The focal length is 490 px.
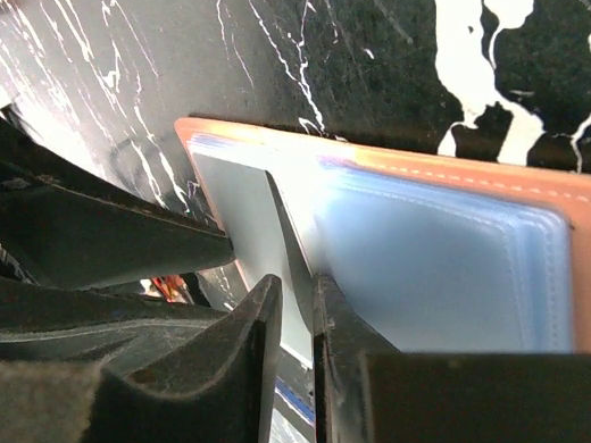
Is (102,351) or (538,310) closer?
(538,310)

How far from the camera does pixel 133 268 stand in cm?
19.0

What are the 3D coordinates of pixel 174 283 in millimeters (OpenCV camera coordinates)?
(-88, 45, 363)

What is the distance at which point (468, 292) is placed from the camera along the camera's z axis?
0.10 meters

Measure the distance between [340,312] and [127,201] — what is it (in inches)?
3.84

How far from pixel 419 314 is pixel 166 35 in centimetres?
11.6

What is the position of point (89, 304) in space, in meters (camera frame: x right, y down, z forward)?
(-0.058, 0.023, 0.140)

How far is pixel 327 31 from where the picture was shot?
0.330 feet

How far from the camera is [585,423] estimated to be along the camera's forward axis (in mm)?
30

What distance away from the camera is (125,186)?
0.34 m

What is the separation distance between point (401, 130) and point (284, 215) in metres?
0.06

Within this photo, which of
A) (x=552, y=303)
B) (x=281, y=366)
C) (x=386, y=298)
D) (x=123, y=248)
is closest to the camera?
(x=552, y=303)

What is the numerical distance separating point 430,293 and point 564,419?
0.09 m

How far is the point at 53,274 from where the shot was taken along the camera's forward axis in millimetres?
185

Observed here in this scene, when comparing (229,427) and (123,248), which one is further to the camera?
(123,248)

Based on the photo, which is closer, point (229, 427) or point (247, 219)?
point (229, 427)

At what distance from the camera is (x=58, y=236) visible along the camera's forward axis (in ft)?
0.56

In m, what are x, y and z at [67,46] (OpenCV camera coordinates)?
(-0.115, -0.089, 0.254)

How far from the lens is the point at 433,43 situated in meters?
0.08

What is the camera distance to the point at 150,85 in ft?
0.64

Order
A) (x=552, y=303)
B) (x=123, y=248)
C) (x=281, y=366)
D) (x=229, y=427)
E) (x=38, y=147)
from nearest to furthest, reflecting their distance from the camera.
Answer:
(x=229, y=427) < (x=552, y=303) < (x=38, y=147) < (x=123, y=248) < (x=281, y=366)

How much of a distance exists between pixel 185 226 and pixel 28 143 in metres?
0.06

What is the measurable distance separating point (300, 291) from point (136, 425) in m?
0.13
